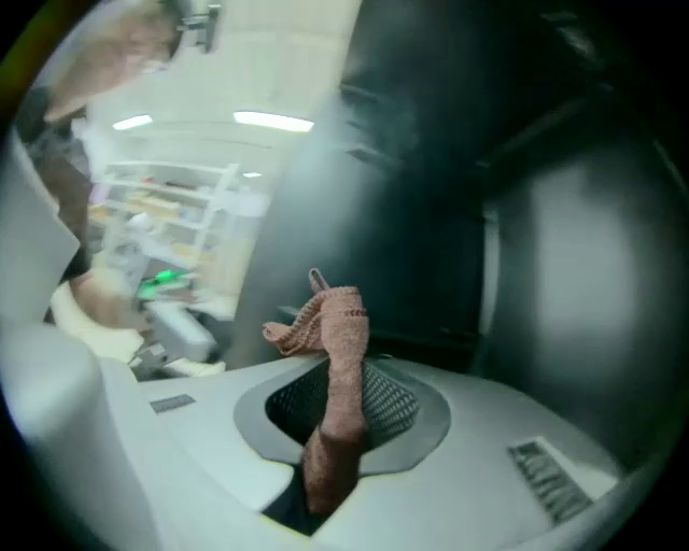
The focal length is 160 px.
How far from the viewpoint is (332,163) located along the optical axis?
17.1 centimetres

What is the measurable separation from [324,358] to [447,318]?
170 millimetres

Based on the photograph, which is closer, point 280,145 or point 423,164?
point 423,164

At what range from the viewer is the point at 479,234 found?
0.20 metres

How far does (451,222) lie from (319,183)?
180 millimetres

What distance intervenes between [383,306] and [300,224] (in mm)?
124

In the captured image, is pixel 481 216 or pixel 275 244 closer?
pixel 275 244

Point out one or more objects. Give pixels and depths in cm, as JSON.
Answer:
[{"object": "pinkish knitted cloth", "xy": [342, 335], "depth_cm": 9.9}]

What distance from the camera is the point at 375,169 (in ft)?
0.59

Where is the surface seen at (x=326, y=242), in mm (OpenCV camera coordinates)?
(-19, -30, 165)

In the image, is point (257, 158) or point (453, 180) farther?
point (257, 158)

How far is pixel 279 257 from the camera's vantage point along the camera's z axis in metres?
0.16

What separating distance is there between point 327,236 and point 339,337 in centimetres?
10.4

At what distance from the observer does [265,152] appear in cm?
236.5

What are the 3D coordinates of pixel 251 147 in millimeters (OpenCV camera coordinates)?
(-1704, -2244, 2282)

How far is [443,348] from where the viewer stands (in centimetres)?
17.2

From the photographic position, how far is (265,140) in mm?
2136

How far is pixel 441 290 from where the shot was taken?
187 millimetres
